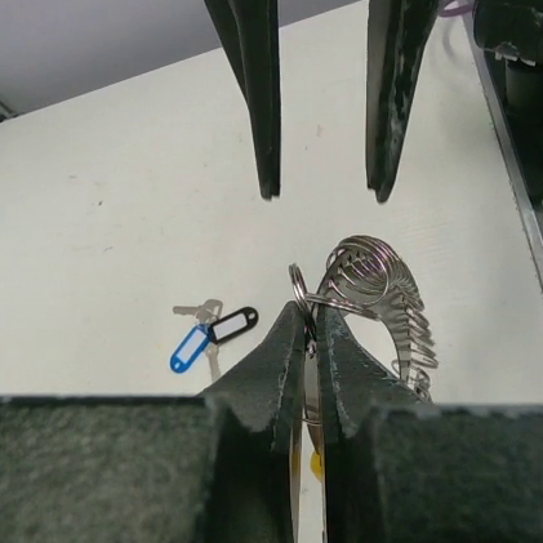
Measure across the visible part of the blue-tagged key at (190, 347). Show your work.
True span ≈ 4.9 cm
Endpoints: (174, 370), (208, 325)
Apparent span = √((208 − 174)² + (370 − 325)²) = 56 px
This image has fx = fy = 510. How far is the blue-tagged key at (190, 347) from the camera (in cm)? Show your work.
Distance = focal length × true span ÷ apparent span = 510 × 4.9 ÷ 56 = 44.6 cm
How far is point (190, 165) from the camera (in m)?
0.571
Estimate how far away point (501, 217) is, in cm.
41.1
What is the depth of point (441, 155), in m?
0.462
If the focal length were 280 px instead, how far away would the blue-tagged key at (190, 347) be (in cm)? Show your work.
Distance = focal length × true span ÷ apparent span = 280 × 4.9 ÷ 56 = 24.5 cm
